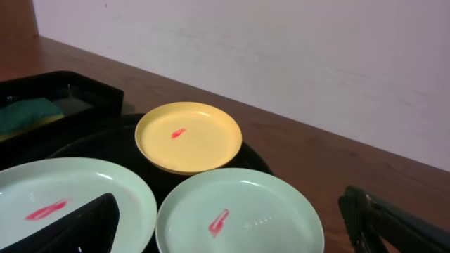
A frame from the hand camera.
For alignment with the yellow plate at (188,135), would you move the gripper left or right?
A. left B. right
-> A.
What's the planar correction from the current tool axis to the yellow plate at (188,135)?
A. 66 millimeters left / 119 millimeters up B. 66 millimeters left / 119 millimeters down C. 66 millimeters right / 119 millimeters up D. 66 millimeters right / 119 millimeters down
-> B.
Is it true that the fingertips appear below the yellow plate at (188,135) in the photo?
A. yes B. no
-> A.
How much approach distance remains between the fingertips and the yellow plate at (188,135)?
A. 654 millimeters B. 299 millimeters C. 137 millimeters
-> B.
